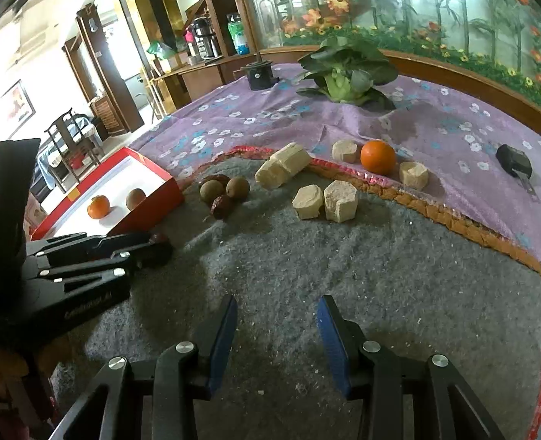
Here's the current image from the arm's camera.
<question>Along the viewing direction, how far away is the spot at pixel (140, 63)? Tell me briefly.</question>
<answer>Depth: 1.614 metres.</answer>
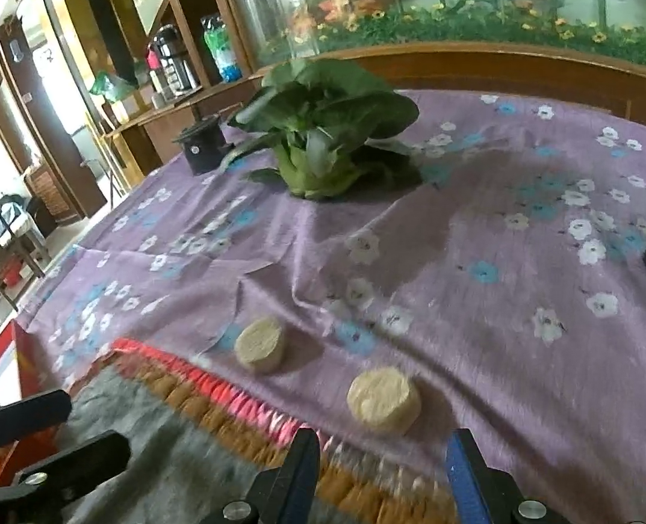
<question>Along the viewing direction, how far away is the spot at pixel (197, 241)? Tell me briefly.</question>
<answer>Depth: 0.321 metres.</answer>
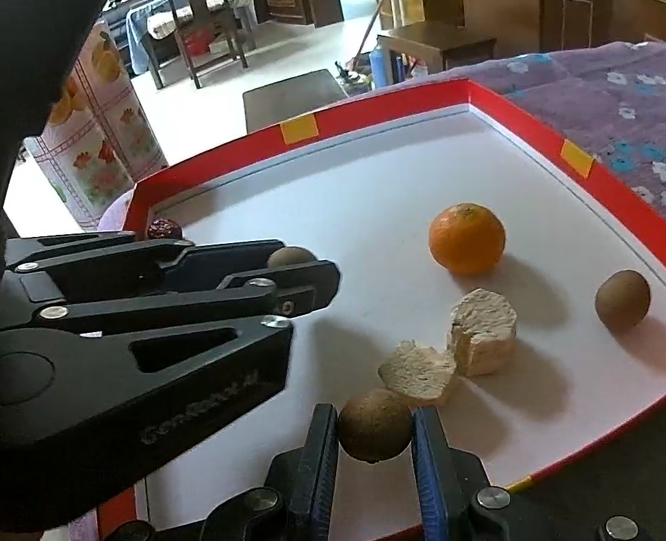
<question>Along the viewing direction, how far away is the spot at pixel (135, 322)? Tell me briefly.</question>
<answer>Depth: 0.091 metres.</answer>
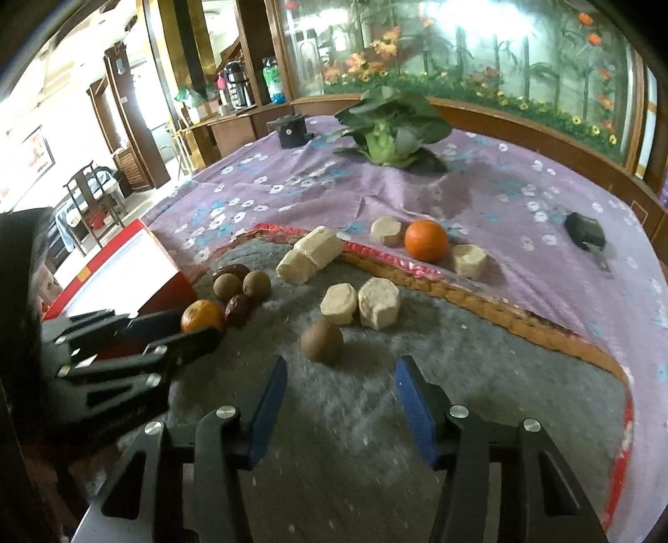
<question>Along the viewing direction, how far away is the spot at pixel (165, 232)? Tell me briefly.</question>
<answer>Depth: 0.305 metres.</answer>
